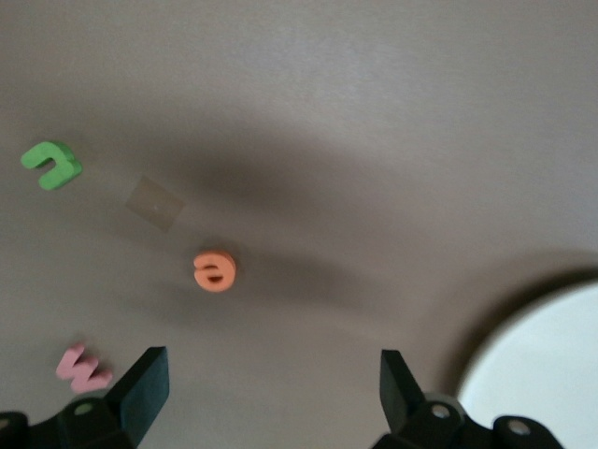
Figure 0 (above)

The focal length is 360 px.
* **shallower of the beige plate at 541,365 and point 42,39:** point 42,39
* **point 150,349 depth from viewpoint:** 143 millimetres
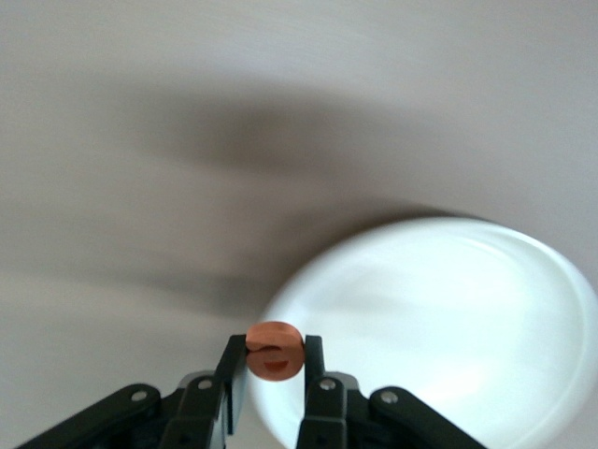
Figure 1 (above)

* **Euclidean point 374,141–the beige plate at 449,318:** 117 millimetres
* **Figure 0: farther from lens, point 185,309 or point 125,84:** point 185,309
